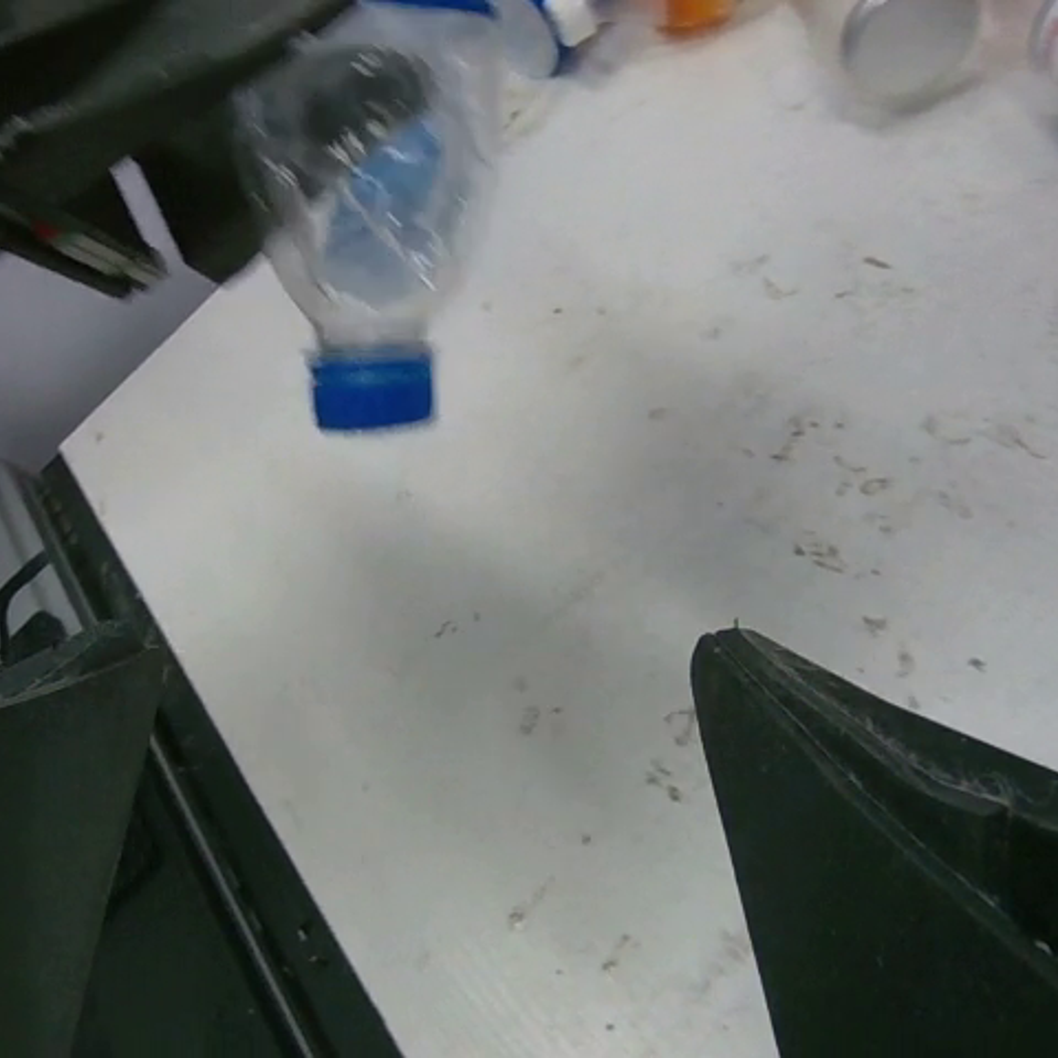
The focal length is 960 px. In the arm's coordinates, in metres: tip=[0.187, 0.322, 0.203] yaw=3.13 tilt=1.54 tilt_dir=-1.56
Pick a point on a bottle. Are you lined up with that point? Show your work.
Bottle: pixel (369, 120)
Going straight down, the gripper lands at: (753, 940)
Error right in the image ~ 0.000 m
Error up in the image ~ 0.113 m
Image right, in the arm's axes = (cos(yaw), sin(yaw)) = (cos(3.13), sin(3.13)) = (-1.000, 0.012)
Image up, in the arm's axes = (-sin(yaw), cos(yaw)) = (-0.012, -1.000)
Move = error right * image right + error up * image up = 0.000 * (-1.000, 0.012) + 0.113 * (-0.012, -1.000) = (-0.001, -0.113) m
Target = tip + move = (0.187, 0.322) + (-0.001, -0.113) = (0.186, 0.209) m
Length of the move = sqrt((-0.001)**2 + (-0.113)**2) = 0.113 m
Lined up (within 0.02 m)? 0.113 >= 0.02, so no
